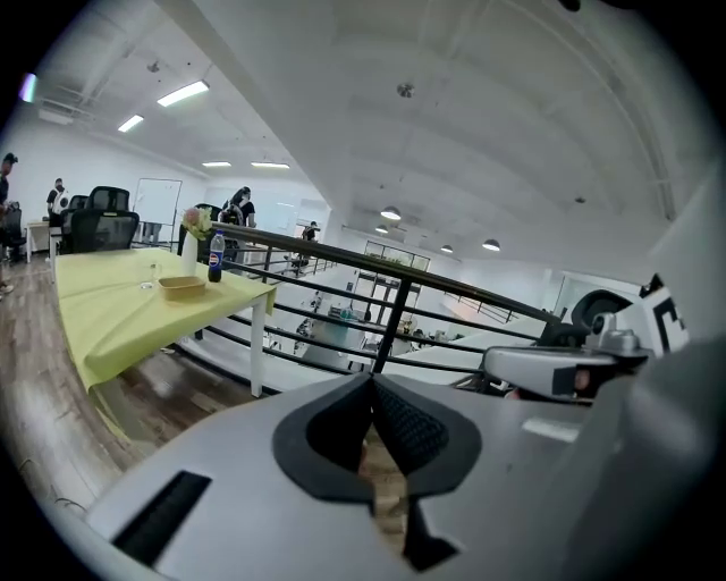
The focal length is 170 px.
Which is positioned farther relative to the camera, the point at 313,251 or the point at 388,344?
the point at 388,344

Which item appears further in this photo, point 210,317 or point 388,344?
point 388,344

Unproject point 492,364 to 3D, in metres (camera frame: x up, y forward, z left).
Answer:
(-0.065, 0.121, -0.109)

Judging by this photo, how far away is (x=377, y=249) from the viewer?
22.582 feet

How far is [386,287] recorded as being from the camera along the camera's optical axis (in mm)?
7513

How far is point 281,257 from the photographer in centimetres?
272.3

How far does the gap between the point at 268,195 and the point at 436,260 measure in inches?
255.73

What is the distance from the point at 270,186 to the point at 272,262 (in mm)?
4078

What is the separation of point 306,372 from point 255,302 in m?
0.734

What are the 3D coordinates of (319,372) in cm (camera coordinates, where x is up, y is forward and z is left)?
(-64.0, 121.0, 35.7)

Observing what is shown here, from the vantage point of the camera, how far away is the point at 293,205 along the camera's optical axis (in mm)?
4632

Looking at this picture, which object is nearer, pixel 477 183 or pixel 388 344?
pixel 388 344

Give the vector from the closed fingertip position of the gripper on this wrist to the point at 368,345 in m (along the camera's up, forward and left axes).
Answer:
(-1.731, 5.156, -0.060)

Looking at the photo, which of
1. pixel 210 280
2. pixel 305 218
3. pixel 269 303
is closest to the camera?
pixel 210 280

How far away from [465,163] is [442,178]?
660mm

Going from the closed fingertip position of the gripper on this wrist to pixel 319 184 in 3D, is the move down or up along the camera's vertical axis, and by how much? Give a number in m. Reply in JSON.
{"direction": "up", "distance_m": 2.221}

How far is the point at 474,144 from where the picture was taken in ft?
7.230

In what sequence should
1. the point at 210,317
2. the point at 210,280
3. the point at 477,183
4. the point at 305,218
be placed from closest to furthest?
the point at 210,317, the point at 210,280, the point at 477,183, the point at 305,218

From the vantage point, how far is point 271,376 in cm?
103.2

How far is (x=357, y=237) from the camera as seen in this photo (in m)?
6.955

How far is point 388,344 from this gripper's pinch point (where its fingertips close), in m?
0.962

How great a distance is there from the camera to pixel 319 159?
8.065 ft

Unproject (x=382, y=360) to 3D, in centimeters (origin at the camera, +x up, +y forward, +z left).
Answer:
(-45.3, 104.0, -10.8)

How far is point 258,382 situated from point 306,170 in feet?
10.057

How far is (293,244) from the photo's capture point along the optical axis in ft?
2.872

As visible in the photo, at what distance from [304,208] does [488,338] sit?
19.063 feet

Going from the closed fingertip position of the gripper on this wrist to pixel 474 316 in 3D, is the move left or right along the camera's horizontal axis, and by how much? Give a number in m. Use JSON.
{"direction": "right", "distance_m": 3.745}
